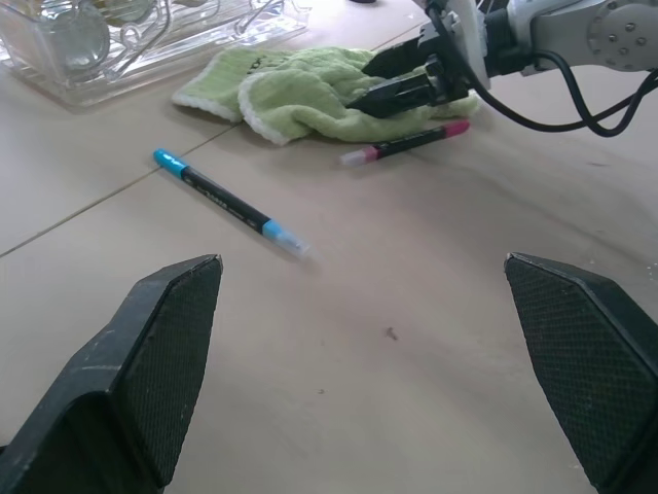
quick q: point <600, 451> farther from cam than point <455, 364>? no
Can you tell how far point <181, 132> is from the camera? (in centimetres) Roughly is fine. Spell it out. thirty-two centimetres
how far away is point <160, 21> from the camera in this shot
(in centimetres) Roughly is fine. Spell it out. thirty-six centimetres
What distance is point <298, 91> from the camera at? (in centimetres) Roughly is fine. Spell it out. thirty-three centimetres
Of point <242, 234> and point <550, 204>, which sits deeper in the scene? point <550, 204>
